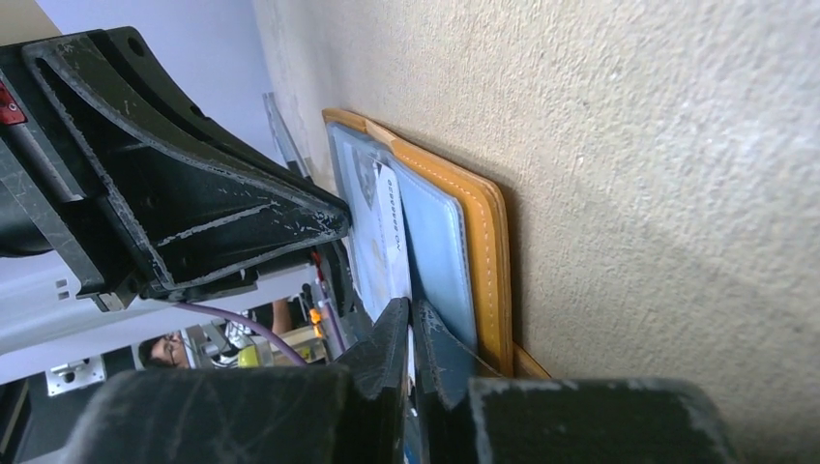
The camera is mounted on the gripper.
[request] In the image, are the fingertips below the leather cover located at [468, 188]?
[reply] Yes
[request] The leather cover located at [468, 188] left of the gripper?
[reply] No
